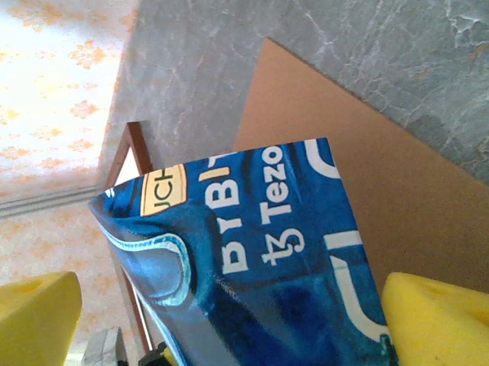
| hand lateral shift for the plain brown backing board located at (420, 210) | 7.8cm right. |
| the plain brown backing board depth estimate | 13.1cm. |
